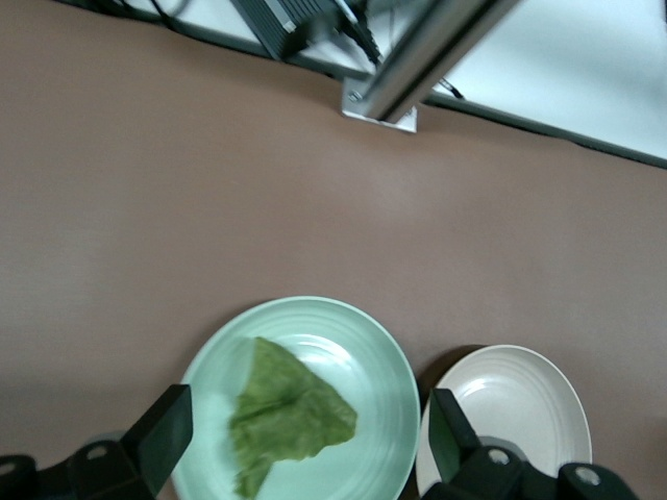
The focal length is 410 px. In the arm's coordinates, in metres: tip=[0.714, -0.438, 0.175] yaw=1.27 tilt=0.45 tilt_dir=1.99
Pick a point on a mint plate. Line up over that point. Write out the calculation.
Mint plate: pixel (379, 375)
Spot straight below the gripper: (256, 376)
Error right in the picture ≈ 0.109 m
Error up in the picture ≈ -0.006 m
Picture right, in the arm's axes = (cos(yaw), sin(yaw)) = (cos(1.27), sin(1.27)) = (0.296, 0.955)
Picture up, in the arm's axes = (-sin(yaw), cos(yaw)) = (-0.955, 0.296)
Move = error right × picture right + error up × picture up = 0.109 × (0.296, 0.955) + (-0.006) × (-0.955, 0.296) = (0.038, 0.102) m
Goal = tip + move = (0.714, -0.438) + (0.038, 0.102) = (0.752, -0.336) m
Length of the move = √(0.038² + 0.102²) = 0.109 m
Lined up to begin with (within 0.02 m)? 0.109 ≥ 0.02, so no
